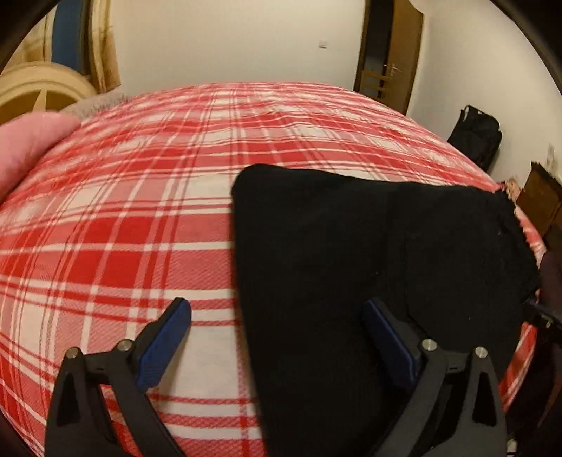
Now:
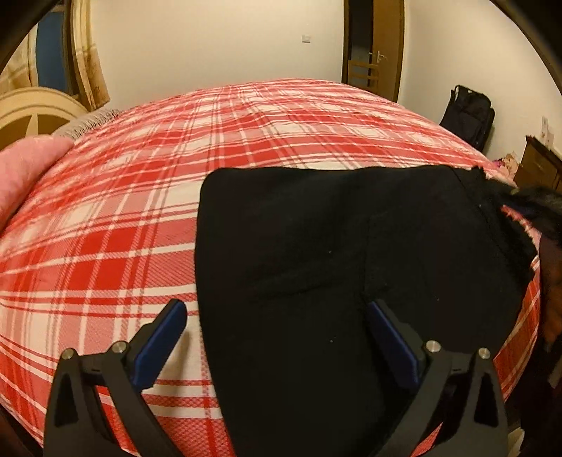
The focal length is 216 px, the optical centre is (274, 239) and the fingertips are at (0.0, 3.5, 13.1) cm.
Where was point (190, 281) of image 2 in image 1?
[222, 285]
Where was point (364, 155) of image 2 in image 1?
[388, 167]
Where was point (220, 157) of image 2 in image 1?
[244, 152]
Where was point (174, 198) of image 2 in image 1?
[196, 190]
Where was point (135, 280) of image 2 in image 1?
[152, 279]
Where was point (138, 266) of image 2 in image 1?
[156, 263]
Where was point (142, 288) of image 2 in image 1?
[162, 290]
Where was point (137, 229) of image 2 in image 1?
[154, 220]
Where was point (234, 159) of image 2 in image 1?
[259, 156]
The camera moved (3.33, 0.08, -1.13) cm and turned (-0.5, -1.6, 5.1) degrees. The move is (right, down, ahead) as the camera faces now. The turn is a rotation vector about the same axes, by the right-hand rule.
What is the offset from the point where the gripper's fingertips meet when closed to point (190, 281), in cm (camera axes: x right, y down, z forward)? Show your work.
Match in image 1: (222, 285)
Lens distortion: too large to triangulate
Depth by eye ≈ 14.4 cm
Right of the camera ≈ -6.0 cm
Down from the camera ≈ 2.9 cm
Offset = (right, down, depth) - fingertips = (-6.0, 2.9, 14.4) - (0.0, 3.5, 13.1) = (-6.0, -0.6, 1.3) cm
Would closing now pinch that exact spot? no
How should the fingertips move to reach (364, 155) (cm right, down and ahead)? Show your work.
Match in image 1: (388, 167)
Lens distortion: too large to triangulate
Depth by eye ≈ 27.4 cm
Right of the camera ≈ 12.9 cm
Down from the camera ≈ -12.2 cm
Offset = (right, down, depth) - fingertips = (12.9, -12.2, 27.4) - (0.0, 3.5, 13.1) = (12.9, -15.7, 14.3) cm
Would closing now pinch that exact spot? no
